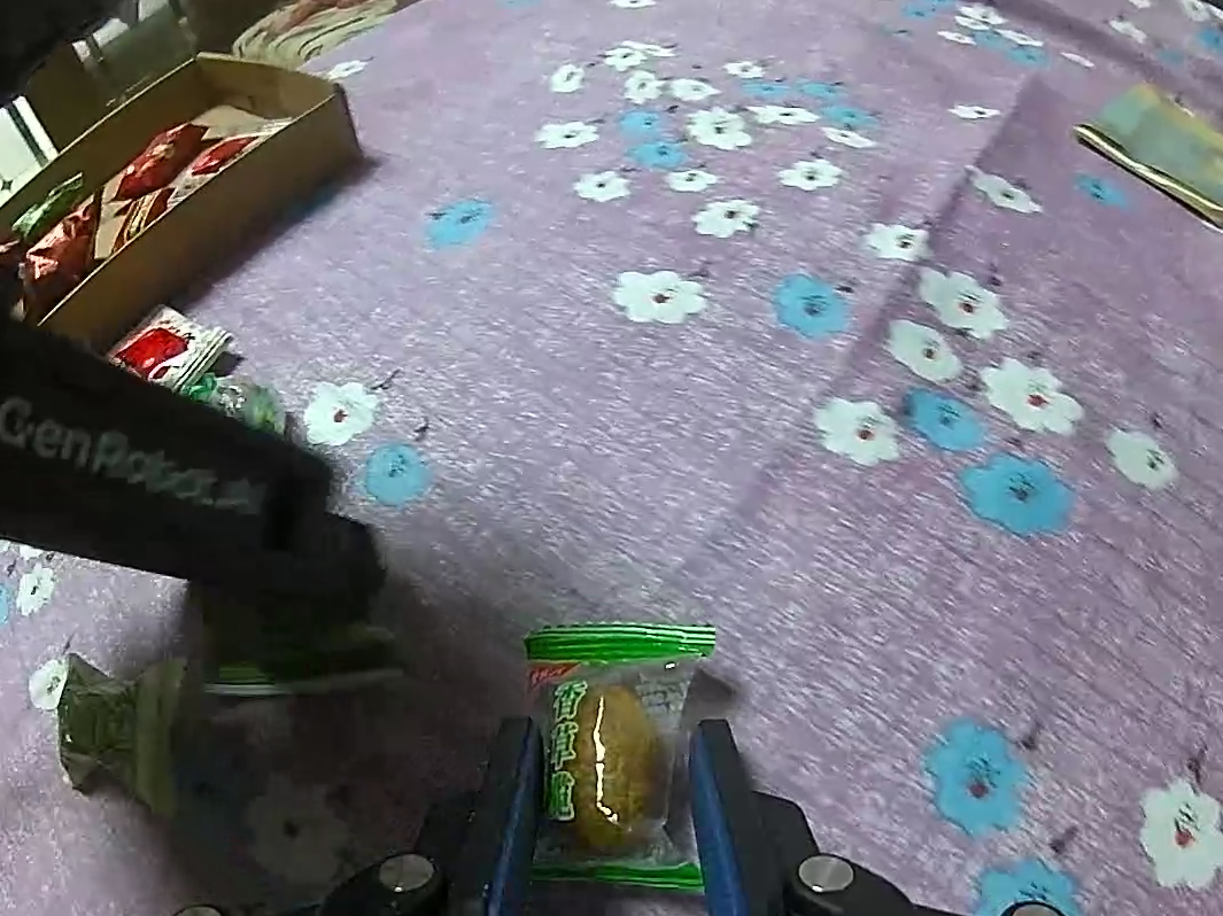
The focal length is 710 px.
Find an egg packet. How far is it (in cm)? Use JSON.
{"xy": [608, 689], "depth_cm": 12.0}
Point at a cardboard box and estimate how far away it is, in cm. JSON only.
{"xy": [186, 248], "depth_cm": 22.6}
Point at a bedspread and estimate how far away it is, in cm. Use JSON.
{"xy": [728, 285], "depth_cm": 18.8}
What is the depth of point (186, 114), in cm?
32.1
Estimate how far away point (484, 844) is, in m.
0.08
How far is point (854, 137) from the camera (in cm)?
21.9
